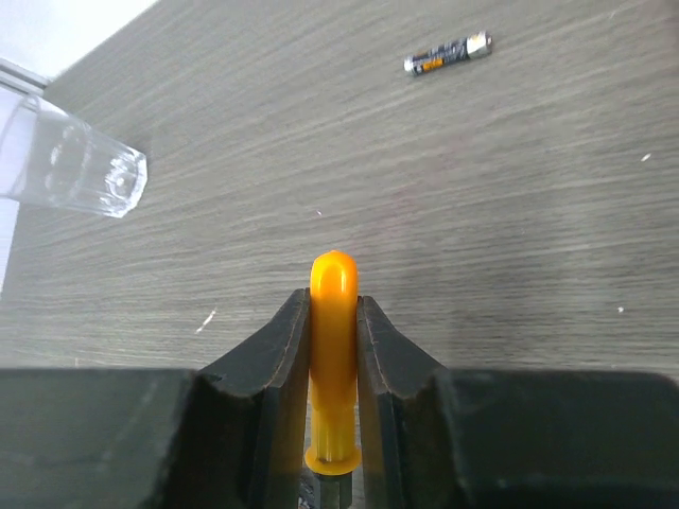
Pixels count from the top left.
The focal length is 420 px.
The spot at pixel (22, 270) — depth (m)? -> 0.497 meters
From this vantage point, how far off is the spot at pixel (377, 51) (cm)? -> 23.8 centimeters
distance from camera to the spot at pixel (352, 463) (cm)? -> 13.5 centimeters
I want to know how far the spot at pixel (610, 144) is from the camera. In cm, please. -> 16.0 centimeters
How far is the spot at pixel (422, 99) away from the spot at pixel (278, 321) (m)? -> 0.154 meters
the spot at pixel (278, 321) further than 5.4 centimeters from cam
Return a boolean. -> true
